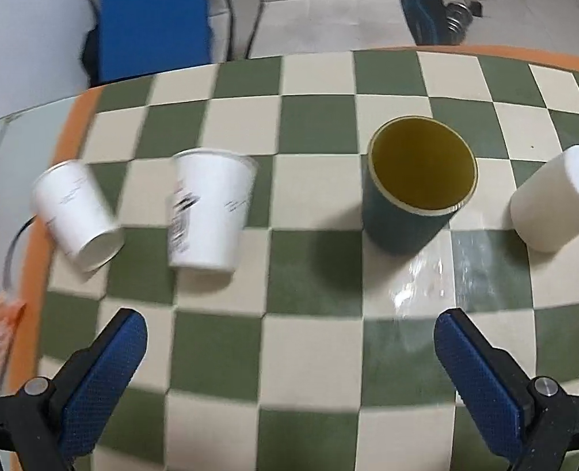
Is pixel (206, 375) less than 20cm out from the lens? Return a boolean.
False

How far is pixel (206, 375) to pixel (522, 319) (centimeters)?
Looks like 27.6cm.

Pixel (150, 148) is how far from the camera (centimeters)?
Its depth is about 35.4cm.

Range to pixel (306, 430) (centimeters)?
That's 25.2cm.

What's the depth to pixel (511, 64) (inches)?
The camera is 13.5in from pixel (511, 64).

